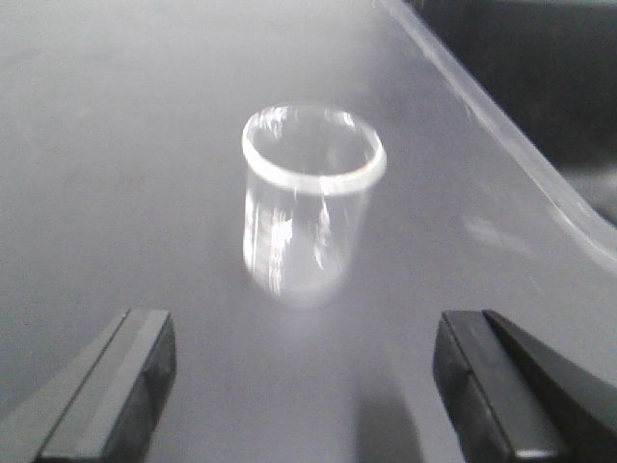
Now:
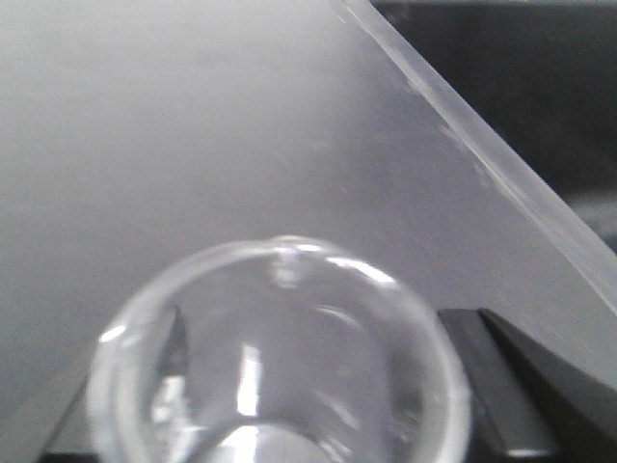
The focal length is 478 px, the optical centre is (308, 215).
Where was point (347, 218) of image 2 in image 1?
[379, 128]
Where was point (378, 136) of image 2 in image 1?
[399, 85]
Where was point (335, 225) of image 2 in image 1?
hidden
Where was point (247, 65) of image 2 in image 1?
[304, 33]
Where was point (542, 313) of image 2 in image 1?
[493, 180]
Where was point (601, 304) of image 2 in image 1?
[530, 180]
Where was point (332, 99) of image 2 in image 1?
[367, 60]
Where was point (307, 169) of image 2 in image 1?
[351, 101]
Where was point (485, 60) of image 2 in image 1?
[485, 46]
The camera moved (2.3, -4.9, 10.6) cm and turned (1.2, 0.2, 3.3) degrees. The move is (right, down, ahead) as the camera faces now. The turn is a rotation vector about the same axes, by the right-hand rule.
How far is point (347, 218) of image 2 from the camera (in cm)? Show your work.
Match in image 1: (379, 128)
Lens distortion: small
With the camera's turn undone = (379, 128) rotated by (-1.2, -0.2, -3.3) degrees = (372, 134)
Parallax in y = 134 - 218 = -84 px
Pixels from centre = 134 - 215 = -81 px
Depth = (focal length * move down - pixels from centre * move ahead) / parallax = (478 * (-4.9) - (-81) * 10.6) / (-84) = (-2342.2 - (-858.6)) / (-84) = -1483.6 / (-84) = 17.7 cm
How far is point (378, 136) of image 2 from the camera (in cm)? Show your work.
Match in image 1: (399, 85)
Lens distortion: small
With the camera's turn undone = (399, 85) rotated by (-1.2, -0.2, -3.3) degrees = (389, 91)
Parallax in y = 91 - 136 = -45 px
Pixels from centre = 91 - 215 = -124 px
Depth = (focal length * move down - pixels from centre * move ahead) / parallax = (478 * (-4.9) - (-124) * 10.6) / (-45) = (-2342.2 - (-1314.4)) / (-45) = -1027.8 / (-45) = 22.8 cm
